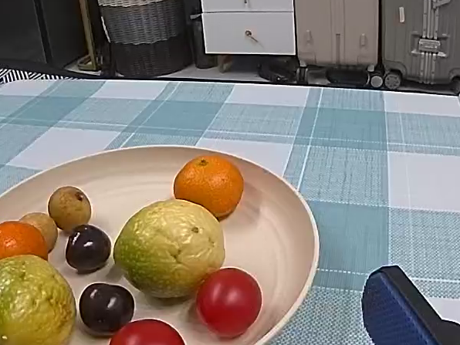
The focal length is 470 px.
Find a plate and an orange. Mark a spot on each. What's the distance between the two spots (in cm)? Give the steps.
Plate: at (272, 231), depth ≈ 26.1 cm
Orange: at (212, 183), depth ≈ 27.0 cm
Gap in the image plane ≈ 4.3 cm
Depth gap = 27.0 − 26.1 = 0.9 cm
Straight-line distance = √(gap in the image plane² + depth gap²) = √(4.3² + 0.9²) = 4.4 cm
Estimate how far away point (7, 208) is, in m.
0.290
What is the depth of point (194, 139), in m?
0.392
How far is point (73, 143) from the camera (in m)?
0.413
